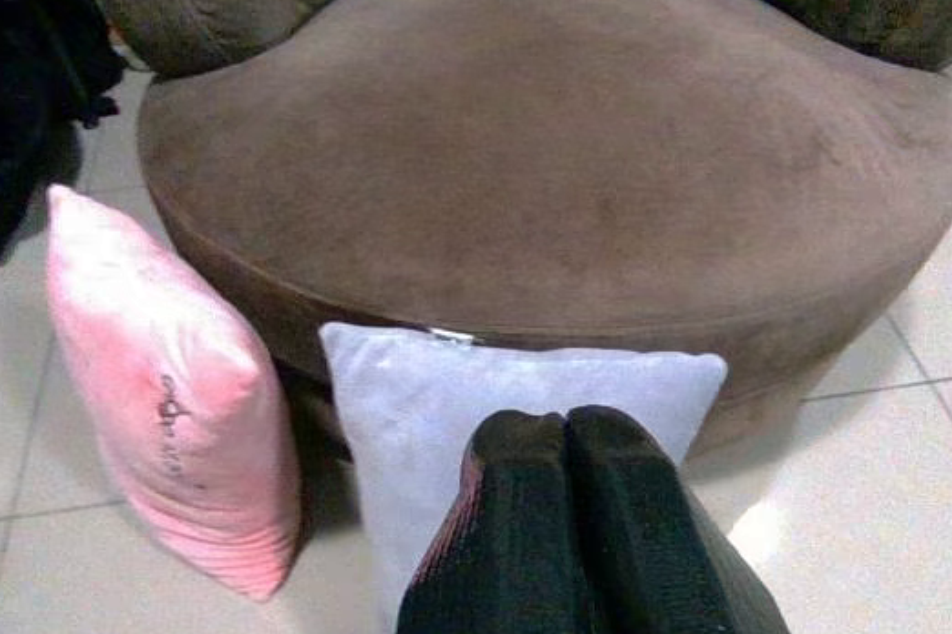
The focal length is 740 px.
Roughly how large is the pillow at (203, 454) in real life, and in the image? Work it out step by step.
Real size: about 41.8 cm
Edge pixels: (111, 210), (259, 600)
Size in the image = sqrt((259 - 111)^2 + (600 - 210)^2) = 417 px
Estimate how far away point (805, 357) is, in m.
0.671
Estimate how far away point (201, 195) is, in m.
0.612
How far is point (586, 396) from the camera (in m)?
0.516
